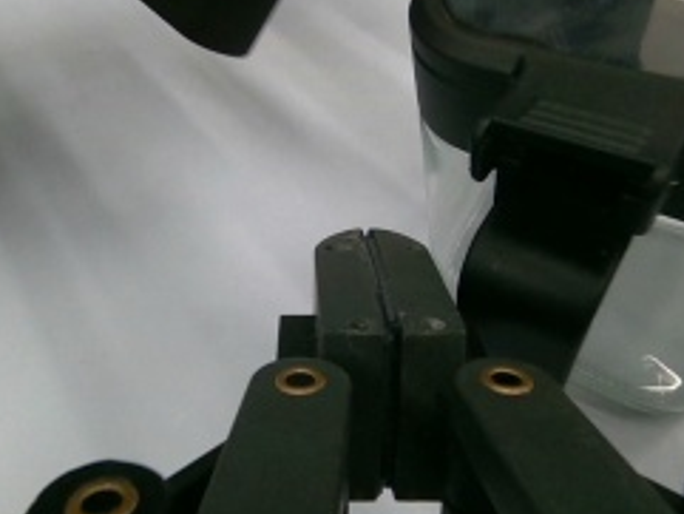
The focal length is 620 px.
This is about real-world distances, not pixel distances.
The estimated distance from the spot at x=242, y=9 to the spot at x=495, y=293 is nine centimetres.
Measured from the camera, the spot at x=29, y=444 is sixteen centimetres away.
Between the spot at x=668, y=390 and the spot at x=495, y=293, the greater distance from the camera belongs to the spot at x=668, y=390.
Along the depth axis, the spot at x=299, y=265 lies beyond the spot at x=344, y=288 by nine centimetres.
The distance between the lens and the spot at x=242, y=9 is thirteen centimetres.
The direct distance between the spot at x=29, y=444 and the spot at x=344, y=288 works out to twelve centimetres.
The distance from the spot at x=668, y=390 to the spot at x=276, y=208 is twelve centimetres.
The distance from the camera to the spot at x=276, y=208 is nineteen centimetres.
